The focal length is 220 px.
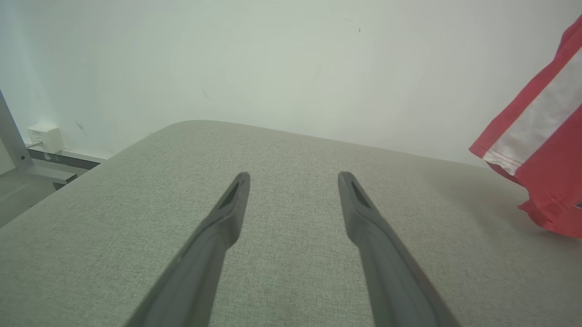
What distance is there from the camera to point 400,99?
2.025ft

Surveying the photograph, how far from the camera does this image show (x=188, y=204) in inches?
10.42

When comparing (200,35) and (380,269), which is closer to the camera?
(380,269)

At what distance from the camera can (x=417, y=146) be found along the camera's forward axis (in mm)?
675

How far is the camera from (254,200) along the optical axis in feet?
0.918

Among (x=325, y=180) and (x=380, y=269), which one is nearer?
(x=380, y=269)

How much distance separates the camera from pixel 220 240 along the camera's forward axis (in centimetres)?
7.8

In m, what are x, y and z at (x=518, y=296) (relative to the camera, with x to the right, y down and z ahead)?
(0.239, 0.131, 0.217)

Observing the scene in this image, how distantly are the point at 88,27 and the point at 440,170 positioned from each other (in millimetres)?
981

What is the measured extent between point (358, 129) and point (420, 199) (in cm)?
37.9

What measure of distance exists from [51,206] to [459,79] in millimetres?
865

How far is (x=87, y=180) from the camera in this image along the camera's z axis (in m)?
0.292

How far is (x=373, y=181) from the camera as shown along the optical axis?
350 mm

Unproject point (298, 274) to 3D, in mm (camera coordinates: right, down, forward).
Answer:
(7, 98, 212)

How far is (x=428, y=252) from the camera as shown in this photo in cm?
24.8

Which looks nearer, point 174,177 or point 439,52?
point 174,177

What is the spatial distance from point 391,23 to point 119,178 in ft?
2.178

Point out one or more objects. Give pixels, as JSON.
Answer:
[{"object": "garment", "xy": [545, 136]}]
